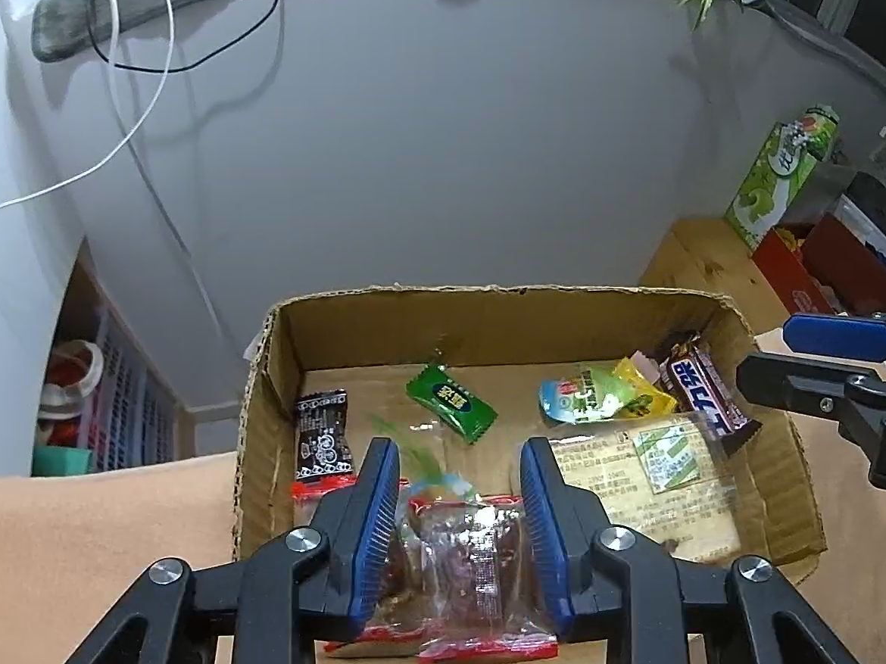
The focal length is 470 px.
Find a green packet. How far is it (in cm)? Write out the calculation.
Pixel: (432, 387)
Edges: (418, 375), (485, 431)
Span in pixels = √((485 - 418)² + (431 - 375)²) = 87 px
Real span ≈ 4.6 cm
Distance = focal length × real span / span in pixels = 470 × 4.6 / 87 = 24.9 cm
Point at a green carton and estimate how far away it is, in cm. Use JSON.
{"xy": [794, 148], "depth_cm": 60.7}
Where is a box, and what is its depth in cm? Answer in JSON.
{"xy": [365, 342], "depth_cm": 23.5}
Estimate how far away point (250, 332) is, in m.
0.718
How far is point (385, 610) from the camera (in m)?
0.166
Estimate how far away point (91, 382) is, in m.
0.461
